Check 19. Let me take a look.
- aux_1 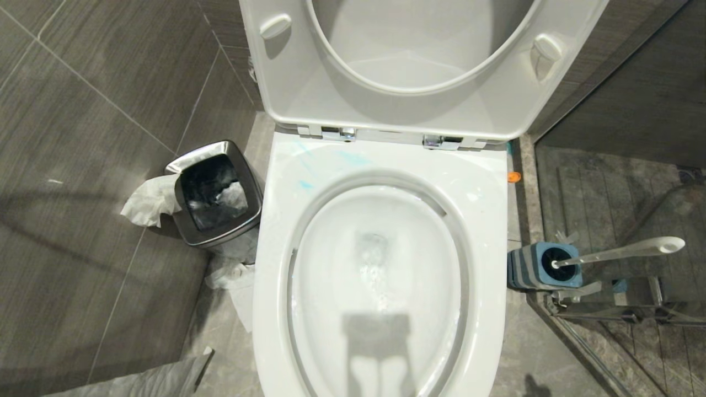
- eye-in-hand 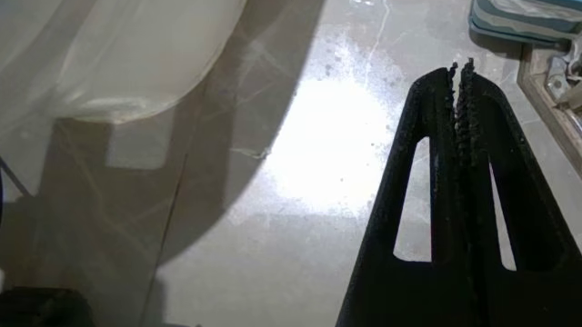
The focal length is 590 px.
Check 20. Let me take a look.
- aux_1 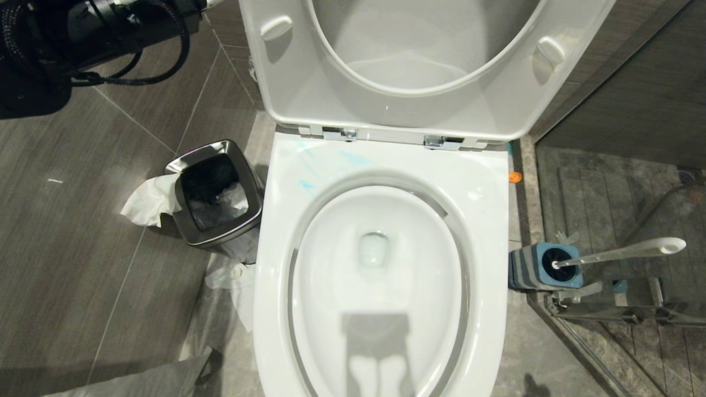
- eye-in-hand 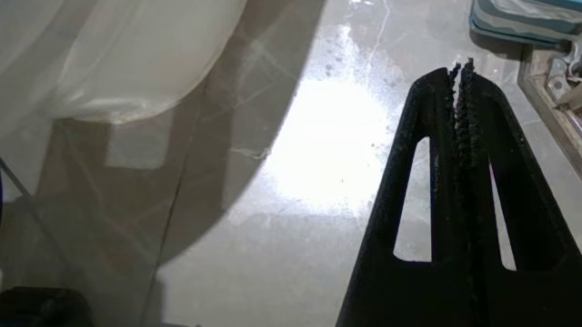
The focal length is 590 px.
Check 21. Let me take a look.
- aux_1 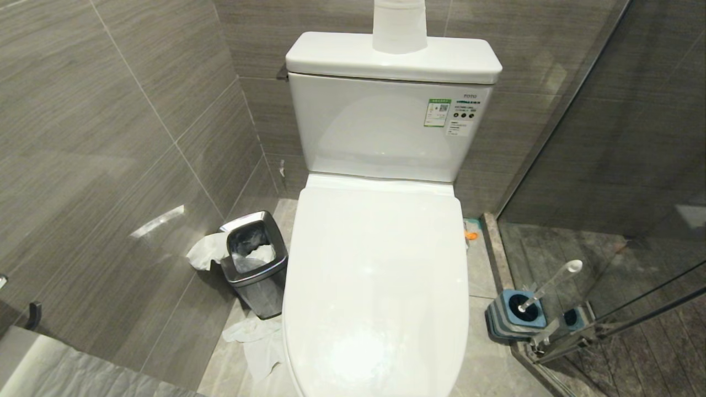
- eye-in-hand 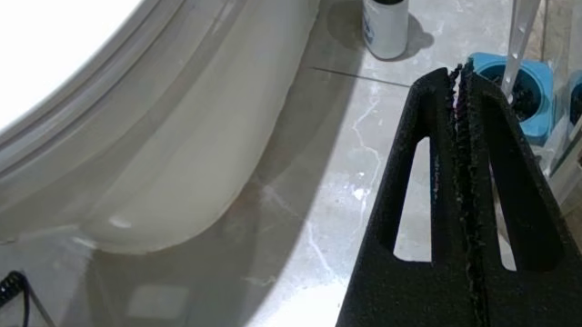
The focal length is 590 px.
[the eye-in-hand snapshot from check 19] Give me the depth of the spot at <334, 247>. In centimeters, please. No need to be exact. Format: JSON {"result_cm": 61}
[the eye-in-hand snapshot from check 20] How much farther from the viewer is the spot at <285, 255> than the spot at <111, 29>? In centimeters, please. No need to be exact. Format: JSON {"result_cm": 20}
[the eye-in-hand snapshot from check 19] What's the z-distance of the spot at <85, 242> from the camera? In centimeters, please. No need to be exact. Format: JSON {"result_cm": 64}
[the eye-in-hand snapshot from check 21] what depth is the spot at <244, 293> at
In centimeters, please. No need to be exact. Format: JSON {"result_cm": 70}
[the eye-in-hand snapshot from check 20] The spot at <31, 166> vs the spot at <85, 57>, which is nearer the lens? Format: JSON {"result": "spot at <85, 57>"}
